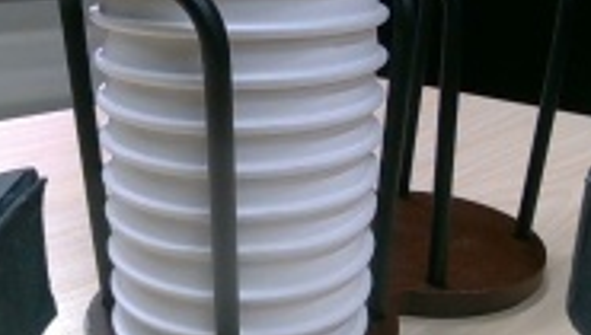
Input: I'd like the distance from the camera to the surface at (365,266). (in cm) Number only.
Output: 21.8
Input: How far into the scene is the surface at (59,333), counting from the camera? (in cm) Number only.
Output: 24.1
Input: the surface at (333,97) further from lens than the surface at (487,74)
Answer yes or no.
Output: no
Input: Distance between the surface at (59,333) and the surface at (305,208) please
(in cm) Number only.
Output: 11.3
Input: Please tell me whether the surface at (46,65) or the surface at (305,208) is farther from the camera.
Output: surface at (46,65)
Input: Depth estimate for the surface at (253,132), please. (in cm) Number only.
Output: 17.6
